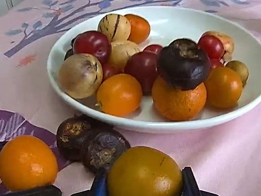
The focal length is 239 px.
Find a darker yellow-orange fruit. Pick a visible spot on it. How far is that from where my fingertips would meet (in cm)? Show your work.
Where the fingertips would meet: at (147, 179), depth ≈ 12.9 cm
Darker yellow-orange fruit: at (144, 181), depth ≈ 10.4 cm
Forward = object depth - fingertip depth = 10.4 - 12.9 = -2.5 cm
Right of the fingertips ≈ -0.2 cm
Down from the fingertips ≈ -0.6 cm
Total distance = √(forward² + right² + down²) = √((-2.5)² + (-0.2)² + (-0.6)²) = 2.6 cm
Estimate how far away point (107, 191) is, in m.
0.11
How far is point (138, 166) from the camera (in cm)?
10.8
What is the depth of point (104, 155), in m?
0.17
